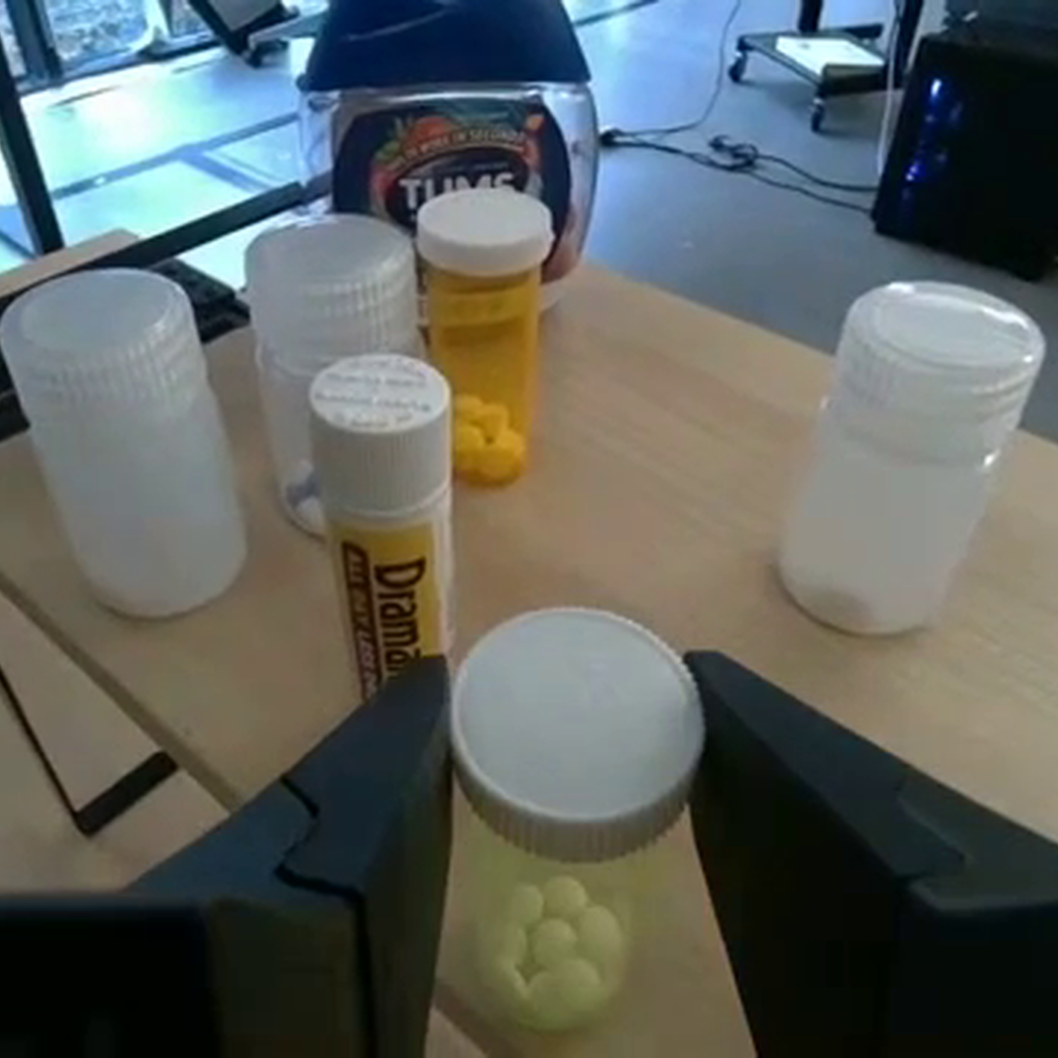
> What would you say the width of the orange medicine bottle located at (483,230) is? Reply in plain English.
Somewhere near 23 millimeters.
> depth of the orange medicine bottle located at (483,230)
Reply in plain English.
Approximately 184 millimeters.
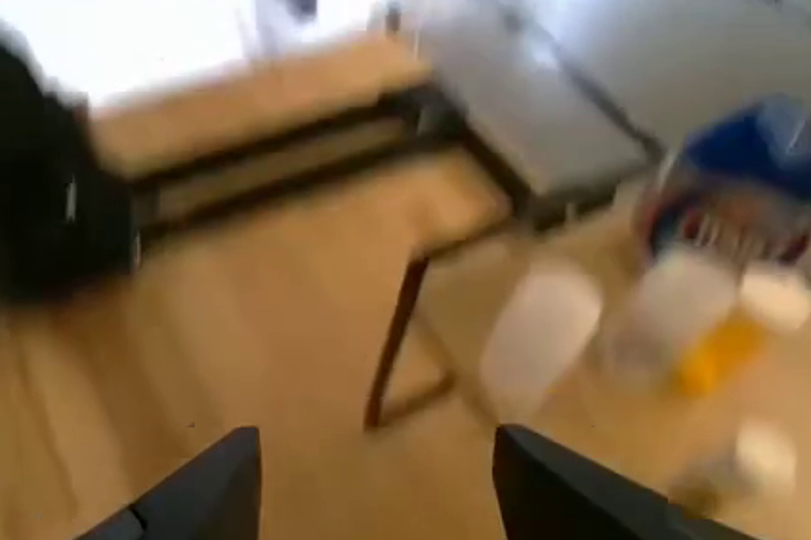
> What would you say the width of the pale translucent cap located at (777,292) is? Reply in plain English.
Somewhere near 27 millimeters.
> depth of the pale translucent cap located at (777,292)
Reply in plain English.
Approximately 235 millimeters.
